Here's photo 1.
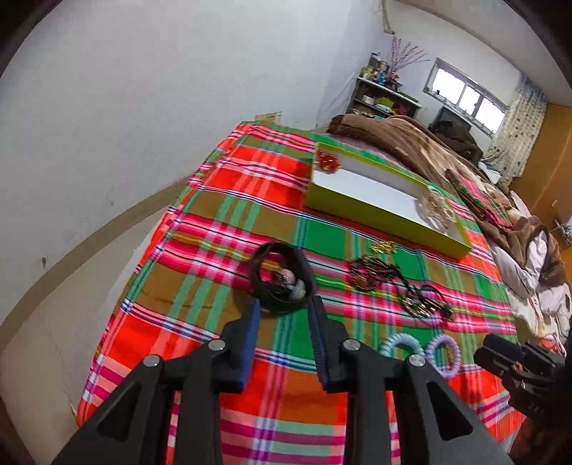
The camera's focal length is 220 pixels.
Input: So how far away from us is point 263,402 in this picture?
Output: 12.0 cm
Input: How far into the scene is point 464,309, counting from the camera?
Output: 20.9 cm
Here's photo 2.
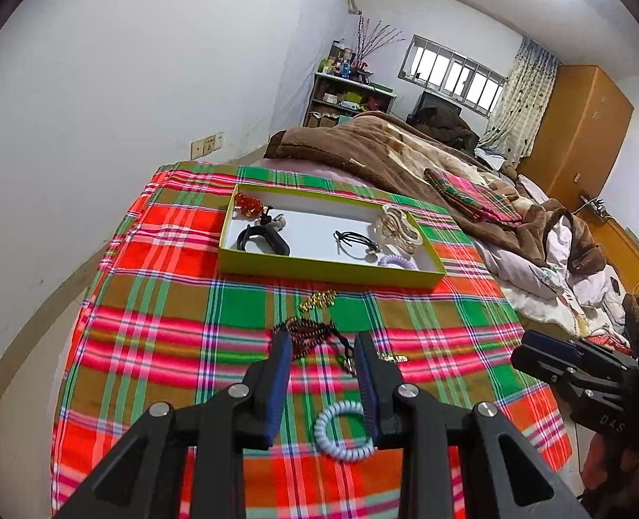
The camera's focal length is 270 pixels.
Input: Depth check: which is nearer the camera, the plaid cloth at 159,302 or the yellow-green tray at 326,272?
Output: The plaid cloth
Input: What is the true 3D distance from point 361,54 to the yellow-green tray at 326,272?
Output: 270.5 cm
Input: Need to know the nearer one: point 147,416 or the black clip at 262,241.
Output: Point 147,416
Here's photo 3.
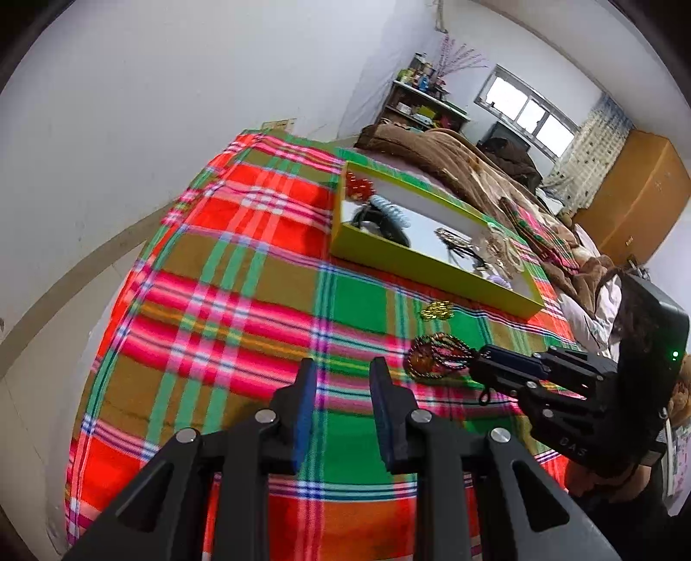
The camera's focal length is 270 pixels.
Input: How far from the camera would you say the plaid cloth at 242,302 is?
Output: 16.5 cm
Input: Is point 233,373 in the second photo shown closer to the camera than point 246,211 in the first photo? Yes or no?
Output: Yes
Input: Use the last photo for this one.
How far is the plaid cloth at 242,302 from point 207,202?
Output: 11.5 cm
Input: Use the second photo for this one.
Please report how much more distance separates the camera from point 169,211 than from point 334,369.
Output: 10.0 cm
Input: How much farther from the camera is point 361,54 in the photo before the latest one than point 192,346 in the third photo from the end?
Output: 189.5 cm
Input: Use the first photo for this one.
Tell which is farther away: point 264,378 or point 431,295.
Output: Point 431,295
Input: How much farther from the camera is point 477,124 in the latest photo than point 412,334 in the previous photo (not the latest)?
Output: 164.9 cm
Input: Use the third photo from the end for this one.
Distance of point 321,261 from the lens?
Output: 21.3 cm
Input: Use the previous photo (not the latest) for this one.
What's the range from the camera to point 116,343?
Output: 17.5 cm
